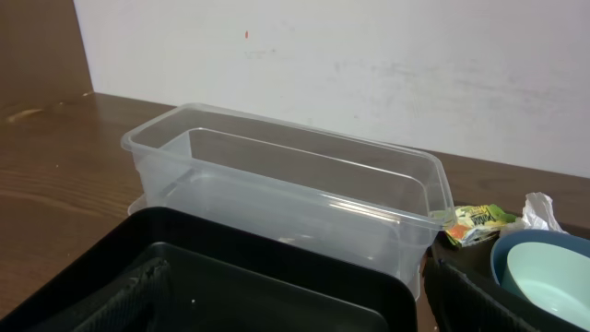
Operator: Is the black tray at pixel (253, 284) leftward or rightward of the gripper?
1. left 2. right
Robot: 1. left
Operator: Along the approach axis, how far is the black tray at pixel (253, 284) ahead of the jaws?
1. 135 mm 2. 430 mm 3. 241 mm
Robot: 1. 135 mm
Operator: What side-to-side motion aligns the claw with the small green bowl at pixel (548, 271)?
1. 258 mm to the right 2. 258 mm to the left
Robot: 1. 258 mm to the right
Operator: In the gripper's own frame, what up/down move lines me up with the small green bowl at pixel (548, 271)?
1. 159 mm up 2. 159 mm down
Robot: 2. 159 mm down
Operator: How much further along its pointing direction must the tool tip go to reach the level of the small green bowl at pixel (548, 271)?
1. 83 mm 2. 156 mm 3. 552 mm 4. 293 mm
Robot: 2. 156 mm
